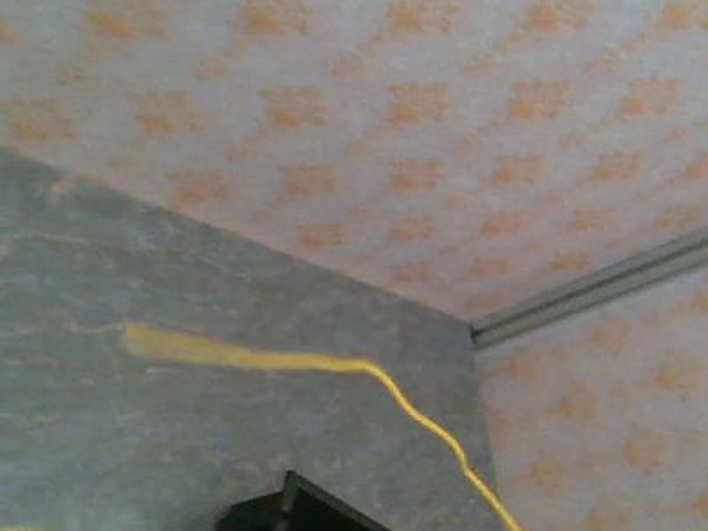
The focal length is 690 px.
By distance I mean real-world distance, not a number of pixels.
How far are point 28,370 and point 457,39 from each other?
0.37 meters

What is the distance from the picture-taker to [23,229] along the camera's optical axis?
502 millimetres

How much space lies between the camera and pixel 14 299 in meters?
0.47

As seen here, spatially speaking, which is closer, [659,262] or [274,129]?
[274,129]

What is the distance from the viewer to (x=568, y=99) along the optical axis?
1.824ft

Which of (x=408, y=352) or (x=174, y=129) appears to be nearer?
(x=174, y=129)

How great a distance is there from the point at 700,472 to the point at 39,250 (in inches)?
27.01

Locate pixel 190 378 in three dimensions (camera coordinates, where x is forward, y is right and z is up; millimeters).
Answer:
(556, -133, -93)

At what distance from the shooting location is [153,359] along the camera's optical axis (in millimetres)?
538

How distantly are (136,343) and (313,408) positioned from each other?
0.618ft

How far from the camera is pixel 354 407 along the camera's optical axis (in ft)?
2.26

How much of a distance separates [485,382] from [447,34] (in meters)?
0.57

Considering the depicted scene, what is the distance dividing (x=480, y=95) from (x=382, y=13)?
120 millimetres

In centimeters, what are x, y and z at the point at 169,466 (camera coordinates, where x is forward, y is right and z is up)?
(51.0, -13.9, -15.2)

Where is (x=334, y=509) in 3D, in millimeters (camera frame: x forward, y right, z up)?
(512, -15, -184)

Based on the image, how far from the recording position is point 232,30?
0.46m

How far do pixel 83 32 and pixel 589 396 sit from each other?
679mm

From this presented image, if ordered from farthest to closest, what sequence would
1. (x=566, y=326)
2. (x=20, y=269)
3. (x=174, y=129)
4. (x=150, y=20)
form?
(x=566, y=326), (x=174, y=129), (x=20, y=269), (x=150, y=20)

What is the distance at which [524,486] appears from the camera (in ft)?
2.83

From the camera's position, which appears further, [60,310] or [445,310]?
[445,310]

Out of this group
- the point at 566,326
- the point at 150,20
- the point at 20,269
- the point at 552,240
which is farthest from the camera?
the point at 566,326

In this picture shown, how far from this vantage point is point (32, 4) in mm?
419

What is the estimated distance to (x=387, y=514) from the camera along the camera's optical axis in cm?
66.0
